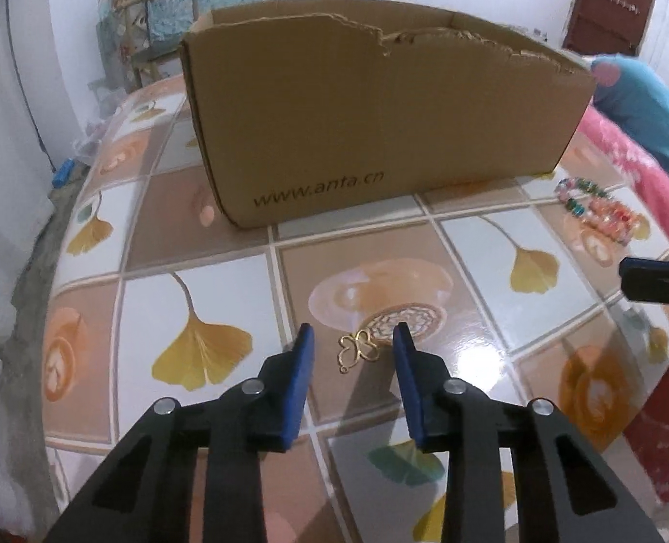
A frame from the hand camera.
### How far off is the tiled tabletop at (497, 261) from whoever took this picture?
6.4 in.

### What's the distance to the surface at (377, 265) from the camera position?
6.2 in.

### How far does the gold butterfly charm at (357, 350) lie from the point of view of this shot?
5.2 in.

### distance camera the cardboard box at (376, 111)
5.0 in.

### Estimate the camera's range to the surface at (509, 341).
5.2 in.

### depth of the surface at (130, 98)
13.2 in.

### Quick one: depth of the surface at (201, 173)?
8.0 in.

